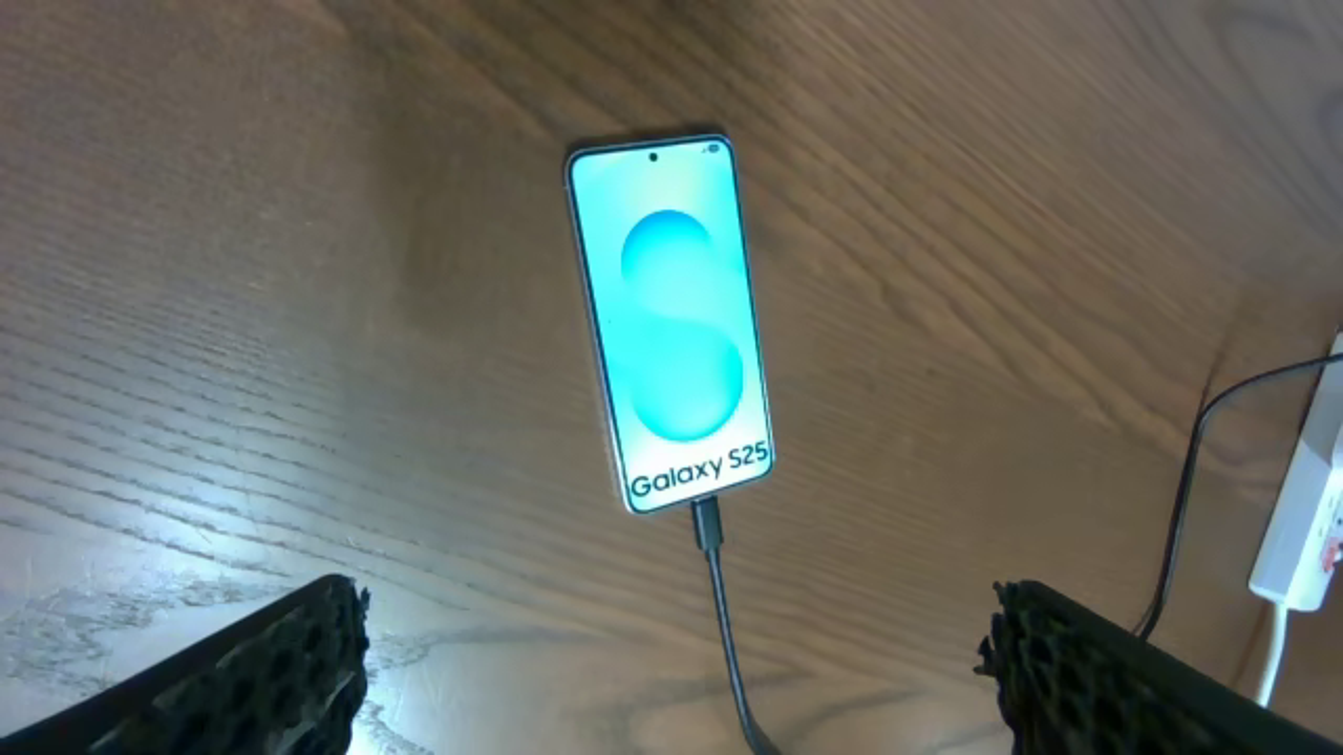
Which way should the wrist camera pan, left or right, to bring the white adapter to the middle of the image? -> right
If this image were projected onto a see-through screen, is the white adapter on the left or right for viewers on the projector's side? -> right
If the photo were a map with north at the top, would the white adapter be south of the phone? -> yes
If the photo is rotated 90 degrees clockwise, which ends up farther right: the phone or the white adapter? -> the phone
